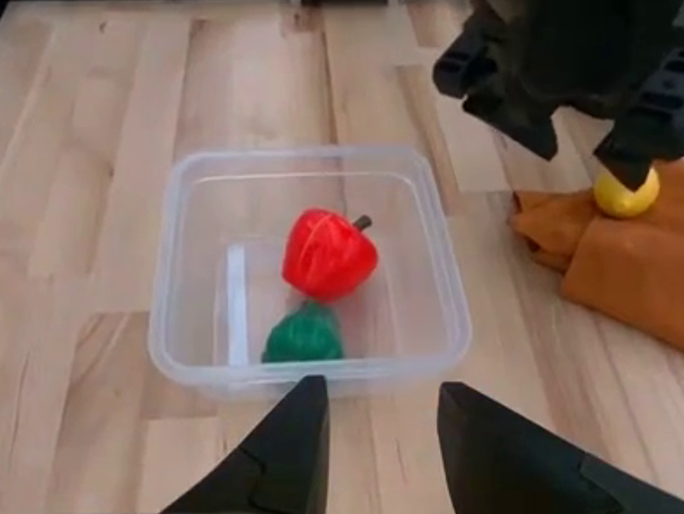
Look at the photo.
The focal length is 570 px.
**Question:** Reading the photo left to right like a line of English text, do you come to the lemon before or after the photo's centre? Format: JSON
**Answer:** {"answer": "after"}

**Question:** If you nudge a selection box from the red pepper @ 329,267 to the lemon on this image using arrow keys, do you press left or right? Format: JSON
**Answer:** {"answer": "right"}

